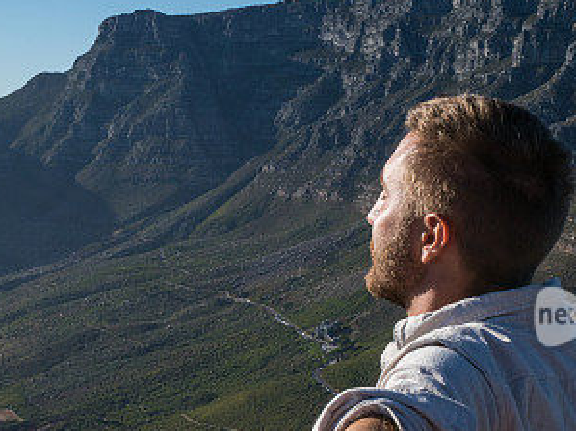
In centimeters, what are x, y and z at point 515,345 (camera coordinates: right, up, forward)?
(65, -39, 232)

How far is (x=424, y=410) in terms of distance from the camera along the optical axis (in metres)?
2.01

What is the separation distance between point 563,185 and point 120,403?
77.7 meters

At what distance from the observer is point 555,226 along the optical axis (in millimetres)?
2969

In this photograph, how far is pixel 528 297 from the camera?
2.54 m

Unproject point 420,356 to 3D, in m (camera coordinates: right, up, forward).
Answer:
(0.37, -0.41, 2.24)

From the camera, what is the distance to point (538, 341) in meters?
2.45

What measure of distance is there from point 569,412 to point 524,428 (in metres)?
0.25

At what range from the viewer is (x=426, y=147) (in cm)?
285

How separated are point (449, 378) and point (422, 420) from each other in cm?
18

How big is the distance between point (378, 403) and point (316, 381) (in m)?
71.0

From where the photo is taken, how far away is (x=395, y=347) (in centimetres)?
262

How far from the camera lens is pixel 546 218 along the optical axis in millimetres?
2896

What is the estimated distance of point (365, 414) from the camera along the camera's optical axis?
2027 mm

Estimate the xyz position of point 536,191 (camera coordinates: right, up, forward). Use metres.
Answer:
(0.84, 0.06, 2.84)

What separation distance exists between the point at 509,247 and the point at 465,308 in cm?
36

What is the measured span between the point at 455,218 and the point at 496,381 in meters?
0.71

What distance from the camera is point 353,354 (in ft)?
255
